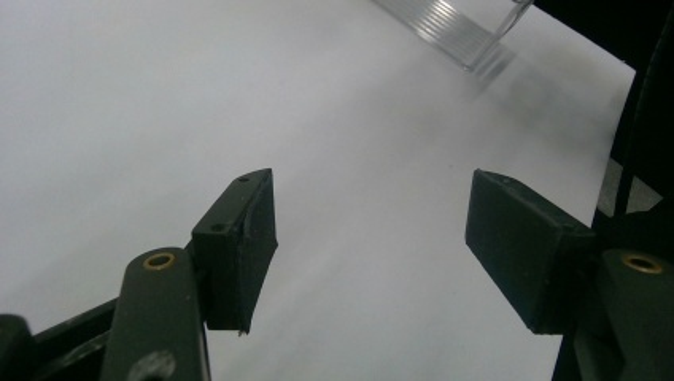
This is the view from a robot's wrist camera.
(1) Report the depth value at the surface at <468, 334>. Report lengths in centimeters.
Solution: 19.3 cm
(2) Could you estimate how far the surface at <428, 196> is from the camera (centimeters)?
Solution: 23.8 cm
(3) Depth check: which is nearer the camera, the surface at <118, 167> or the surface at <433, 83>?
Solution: the surface at <118, 167>
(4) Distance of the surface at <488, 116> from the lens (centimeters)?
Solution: 30.6 cm
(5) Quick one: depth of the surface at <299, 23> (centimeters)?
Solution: 30.0 cm
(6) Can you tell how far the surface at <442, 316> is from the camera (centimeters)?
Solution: 19.4 cm
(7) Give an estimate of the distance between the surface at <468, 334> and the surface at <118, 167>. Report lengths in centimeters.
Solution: 21.4 cm
